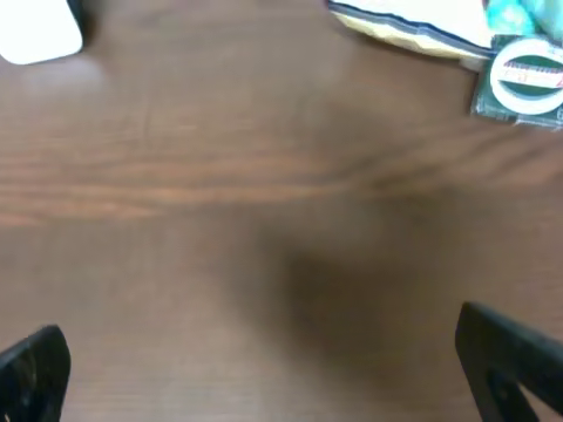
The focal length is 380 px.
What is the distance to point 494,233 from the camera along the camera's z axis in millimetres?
270

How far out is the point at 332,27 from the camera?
1.250 feet

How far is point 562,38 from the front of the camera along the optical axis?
27.2 cm

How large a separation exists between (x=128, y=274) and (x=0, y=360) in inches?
8.07

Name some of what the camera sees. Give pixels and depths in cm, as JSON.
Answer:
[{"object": "round tin", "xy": [533, 80], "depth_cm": 28.9}, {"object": "snack bag", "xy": [407, 24], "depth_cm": 29.8}, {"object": "scanner", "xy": [27, 28], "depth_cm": 35.2}]

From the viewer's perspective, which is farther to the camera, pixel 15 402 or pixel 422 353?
pixel 422 353

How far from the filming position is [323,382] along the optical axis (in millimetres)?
228

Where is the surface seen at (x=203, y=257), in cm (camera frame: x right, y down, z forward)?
(-5.6, 3.3, 26.9)

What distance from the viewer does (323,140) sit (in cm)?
31.4

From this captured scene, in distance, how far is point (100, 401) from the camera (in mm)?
226

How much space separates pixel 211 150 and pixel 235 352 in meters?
0.162

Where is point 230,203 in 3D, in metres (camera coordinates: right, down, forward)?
(-0.039, -0.006, 0.290)

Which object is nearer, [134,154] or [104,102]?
[134,154]

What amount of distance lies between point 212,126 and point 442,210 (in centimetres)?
19.5

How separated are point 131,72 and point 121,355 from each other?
0.269 metres

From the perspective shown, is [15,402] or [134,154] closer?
[15,402]

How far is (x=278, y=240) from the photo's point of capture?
0.273m

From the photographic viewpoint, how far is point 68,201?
29.7 centimetres
